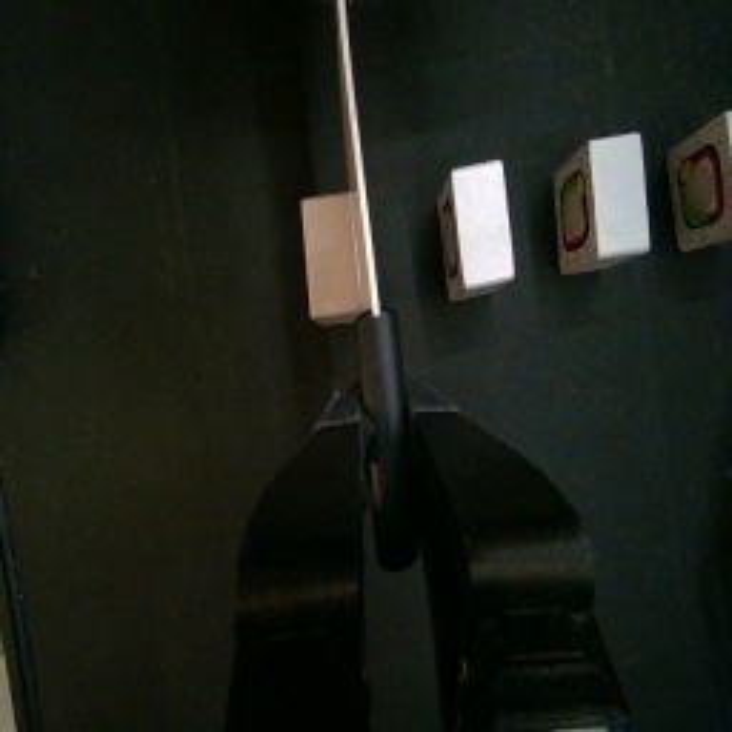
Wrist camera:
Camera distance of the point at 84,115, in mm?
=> About 209 millimeters from the camera.
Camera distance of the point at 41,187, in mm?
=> About 208 millimeters from the camera.
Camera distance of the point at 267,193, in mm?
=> About 210 millimeters from the camera.
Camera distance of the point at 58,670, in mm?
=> About 209 millimeters from the camera.
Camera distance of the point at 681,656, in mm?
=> About 211 millimeters from the camera.
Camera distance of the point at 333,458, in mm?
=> About 99 millimeters from the camera.
